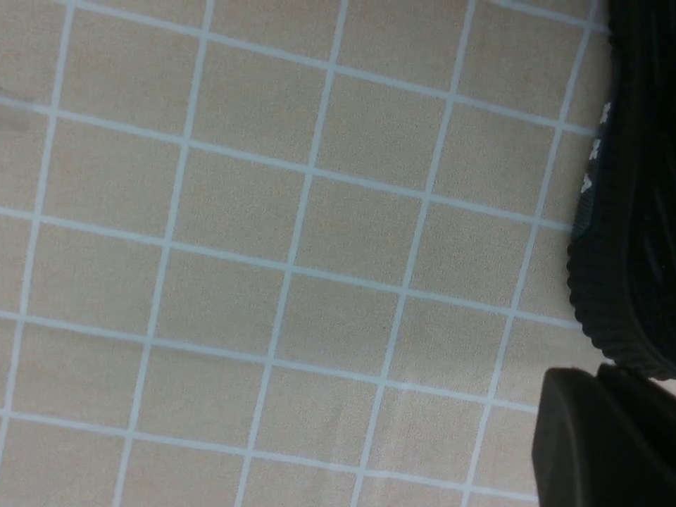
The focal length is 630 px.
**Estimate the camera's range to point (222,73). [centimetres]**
Approximately 25.2 centimetres

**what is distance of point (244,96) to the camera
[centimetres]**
Approximately 25.4 centimetres

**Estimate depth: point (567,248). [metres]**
Approximately 0.276 metres

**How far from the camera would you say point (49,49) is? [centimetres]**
Approximately 24.5 centimetres

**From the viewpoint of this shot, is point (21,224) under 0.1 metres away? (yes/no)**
No

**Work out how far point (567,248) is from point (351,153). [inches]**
Approximately 4.1 inches

